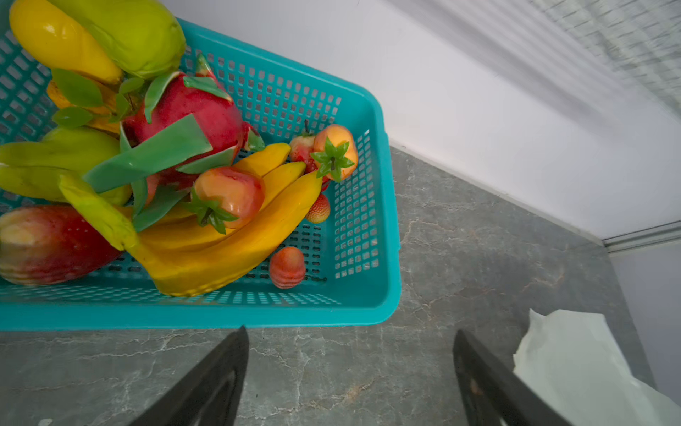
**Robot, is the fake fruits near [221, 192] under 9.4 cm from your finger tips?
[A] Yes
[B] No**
[B]

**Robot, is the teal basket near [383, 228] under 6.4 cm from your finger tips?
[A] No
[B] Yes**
[A]

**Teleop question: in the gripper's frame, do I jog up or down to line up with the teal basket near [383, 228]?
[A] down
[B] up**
[A]

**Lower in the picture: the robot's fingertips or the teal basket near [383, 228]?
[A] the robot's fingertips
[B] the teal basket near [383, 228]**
[A]

